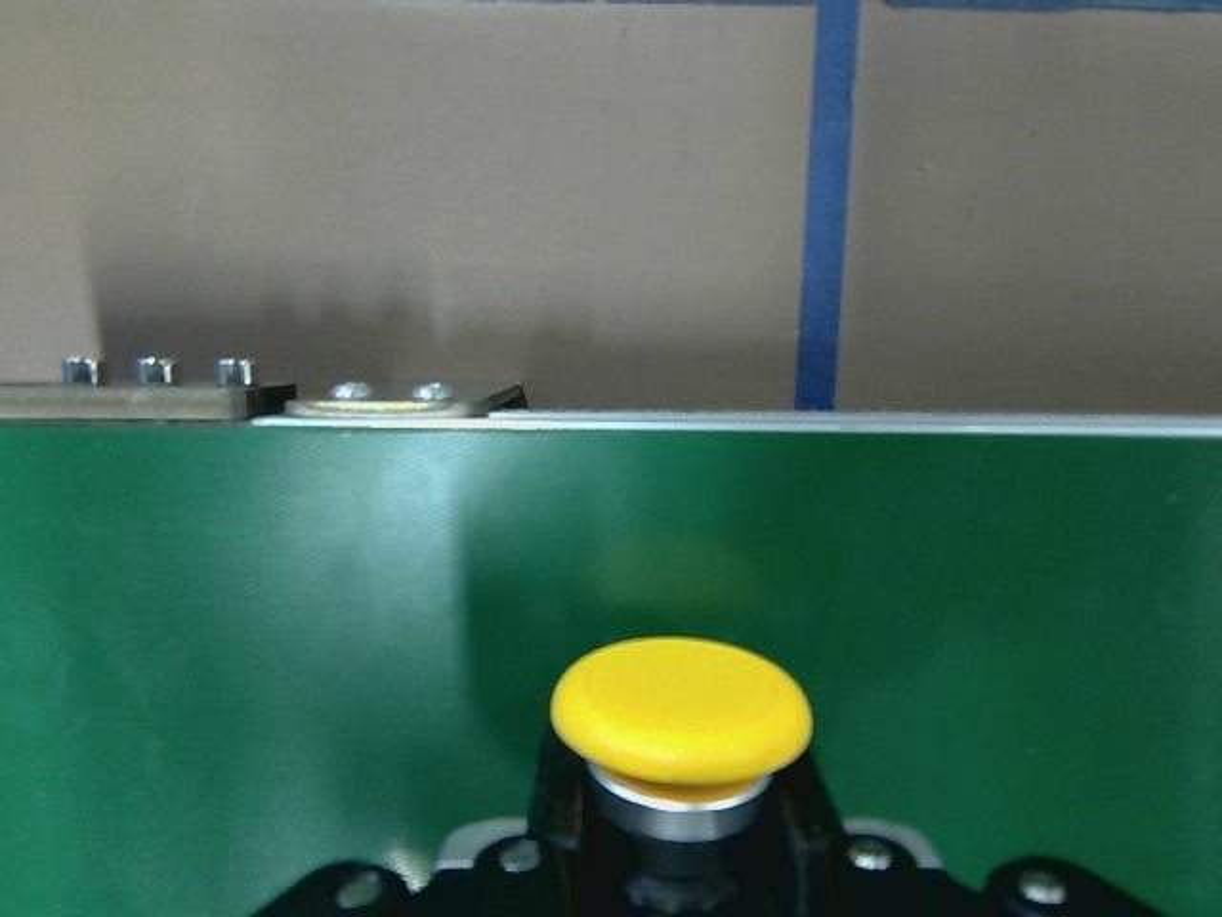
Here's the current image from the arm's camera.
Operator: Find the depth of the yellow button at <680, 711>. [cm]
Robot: about 12.7cm
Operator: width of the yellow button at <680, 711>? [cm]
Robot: about 3.8cm
